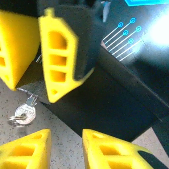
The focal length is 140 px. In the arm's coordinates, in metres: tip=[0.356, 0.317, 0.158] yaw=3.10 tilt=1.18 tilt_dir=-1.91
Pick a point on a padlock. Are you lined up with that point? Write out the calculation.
Padlock: pixel (35, 86)
Going straight down, the gripper lands at: (3, 161)
Error right in the image ≈ -0.023 m (measured parallel to the ground, though from here the point appears right of the landing spot)
Error up in the image ≈ 0.035 m
Image right, in the arm's axes = (cos(yaw), sin(yaw)) = (cos(3.10), sin(3.10)) = (-0.999, 0.042)
Image up, in the arm's axes = (-sin(yaw), cos(yaw)) = (-0.042, -0.999)
Move = error right · image right + error up · image up = -0.023 · (-0.999, 0.042) + 0.035 · (-0.042, -0.999) = (0.022, -0.036) m
New position = tip + move = (0.356, 0.317) + (0.022, -0.036) = (0.378, 0.281) m
Length of the move = √(0.022² + (-0.036)²) = 0.042 m
Lined up (within 0.02 m)? 0.042 ≥ 0.02, so no
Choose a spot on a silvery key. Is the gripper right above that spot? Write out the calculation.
Silvery key: pixel (25, 112)
Going straight down, the gripper lands at: (3, 161)
Error right in the image ≈ -0.022 m (measured parallel to the ground, though from here the point appears right of the landing spot)
Error up in the image ≈ 0.021 m
Image right, in the arm's axes = (cos(yaw), sin(yaw)) = (cos(3.10), sin(3.10)) = (-0.999, 0.042)
Image up, in the arm's axes = (-sin(yaw), cos(yaw)) = (-0.042, -0.999)
Move = error right · image right + error up · image up = -0.022 · (-0.999, 0.042) + 0.021 · (-0.042, -0.999) = (0.021, -0.022) m
New position = tip + move = (0.356, 0.317) + (0.021, -0.022) = (0.377, 0.295) m
Length of the move = √(0.021² + (-0.022)²) = 0.030 m
Lined up (within 0.02 m)? 0.030 ≥ 0.02, so no
